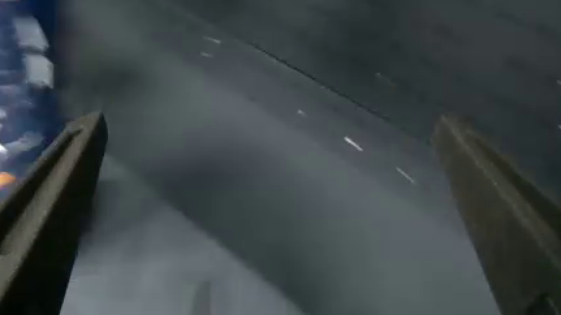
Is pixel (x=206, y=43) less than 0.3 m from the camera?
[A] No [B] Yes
A
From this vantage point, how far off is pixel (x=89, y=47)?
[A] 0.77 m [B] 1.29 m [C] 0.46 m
C
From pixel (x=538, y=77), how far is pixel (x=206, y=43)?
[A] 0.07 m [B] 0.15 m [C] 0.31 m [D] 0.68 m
C
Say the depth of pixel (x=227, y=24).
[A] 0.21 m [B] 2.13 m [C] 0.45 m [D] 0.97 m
C
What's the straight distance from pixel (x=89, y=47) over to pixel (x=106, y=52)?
0.02 m
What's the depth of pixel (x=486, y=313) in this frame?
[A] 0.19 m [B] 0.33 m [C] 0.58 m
B
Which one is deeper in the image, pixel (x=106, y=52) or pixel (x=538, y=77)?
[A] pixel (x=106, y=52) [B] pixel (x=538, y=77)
A
